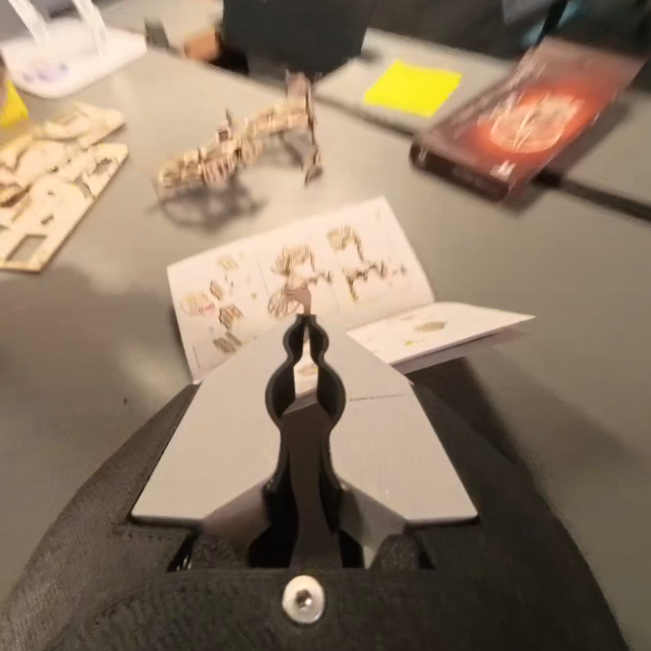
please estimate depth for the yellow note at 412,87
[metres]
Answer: Approximately 0.414 m
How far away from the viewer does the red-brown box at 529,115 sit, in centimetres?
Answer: Approximately 33.2 cm
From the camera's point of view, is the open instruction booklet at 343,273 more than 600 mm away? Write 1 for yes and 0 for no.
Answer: 0
